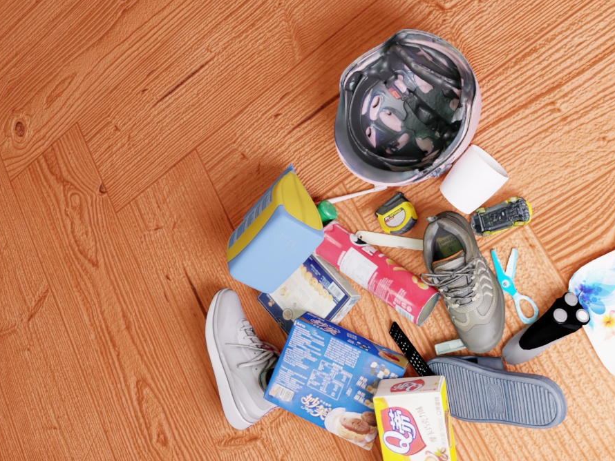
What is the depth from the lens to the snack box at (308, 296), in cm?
116.1
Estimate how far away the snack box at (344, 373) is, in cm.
108.5
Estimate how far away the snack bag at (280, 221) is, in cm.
113.6
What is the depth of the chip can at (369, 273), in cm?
109.6
